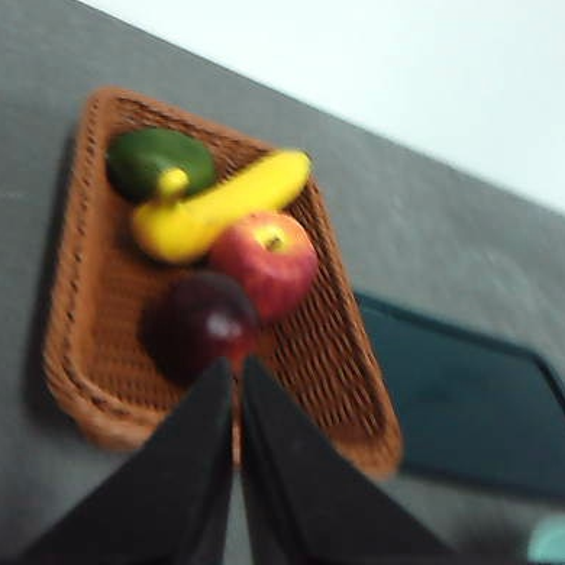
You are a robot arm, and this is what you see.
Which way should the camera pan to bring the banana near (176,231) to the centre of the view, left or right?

left

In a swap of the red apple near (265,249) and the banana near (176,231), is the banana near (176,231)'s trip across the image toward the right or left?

right

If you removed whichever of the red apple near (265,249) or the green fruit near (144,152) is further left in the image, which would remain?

the red apple

